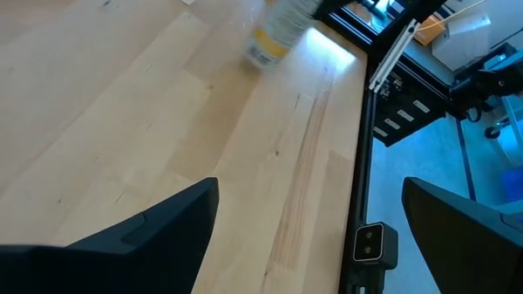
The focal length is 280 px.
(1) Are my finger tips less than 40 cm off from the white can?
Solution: yes
